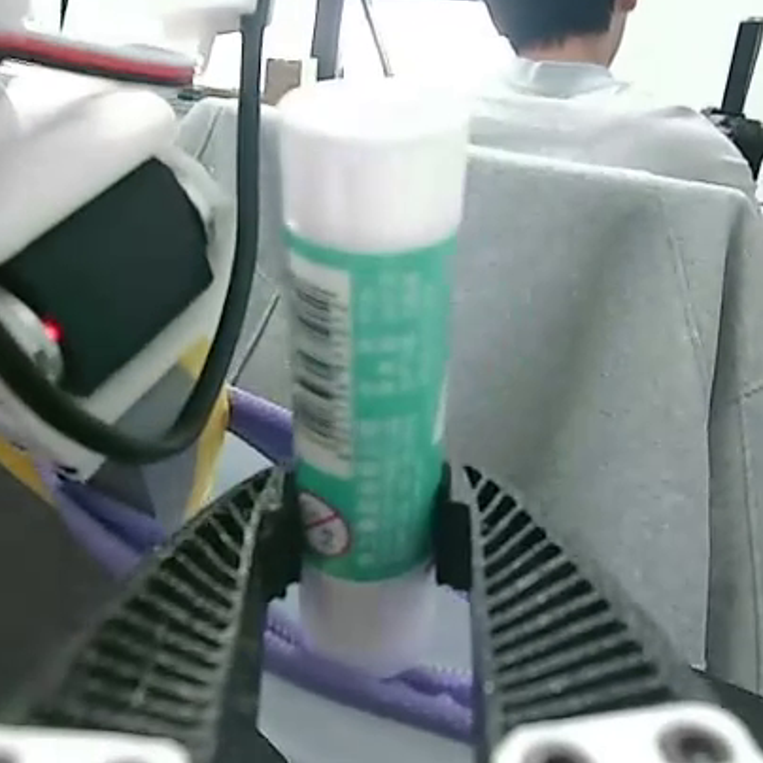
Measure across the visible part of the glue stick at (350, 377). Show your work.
True size ≈ 2.0 cm
Opposite edges: (293, 377), (444, 377)
Size in pixels = 444 - 293 = 151 px
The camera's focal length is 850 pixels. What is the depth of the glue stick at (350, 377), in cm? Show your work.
Distance = focal length * true size / size in pixels = 850 * 2.0 / 151 = 11.3 cm
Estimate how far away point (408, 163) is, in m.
0.10
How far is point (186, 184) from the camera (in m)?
0.13
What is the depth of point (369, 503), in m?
0.12
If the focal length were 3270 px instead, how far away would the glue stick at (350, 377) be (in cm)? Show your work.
Distance = focal length * true size / size in pixels = 3270 * 2.0 / 151 = 43.3 cm
